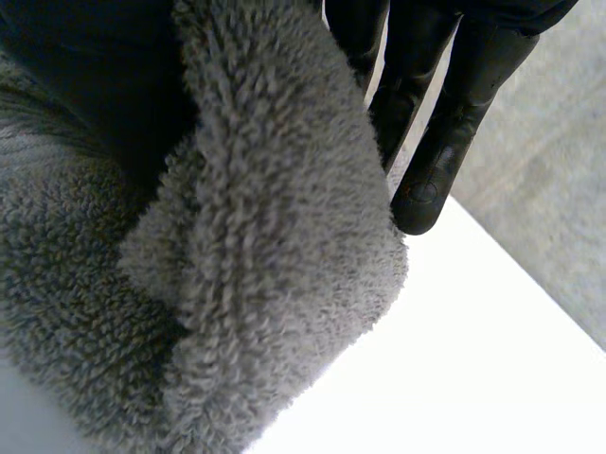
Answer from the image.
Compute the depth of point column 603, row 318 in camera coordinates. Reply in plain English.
The estimated depth of point column 603, row 318 from the camera is 48.4 cm.
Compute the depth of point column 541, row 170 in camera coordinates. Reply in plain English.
The estimated depth of point column 541, row 170 from the camera is 52.7 cm.
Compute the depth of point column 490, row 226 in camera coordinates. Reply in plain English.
The estimated depth of point column 490, row 226 from the camera is 56.8 cm.
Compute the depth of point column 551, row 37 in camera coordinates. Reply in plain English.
The estimated depth of point column 551, row 37 from the camera is 52.0 cm.
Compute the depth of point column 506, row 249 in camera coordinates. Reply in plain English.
The estimated depth of point column 506, row 249 from the camera is 55.4 cm.
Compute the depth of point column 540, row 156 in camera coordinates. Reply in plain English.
The estimated depth of point column 540, row 156 from the camera is 52.8 cm.
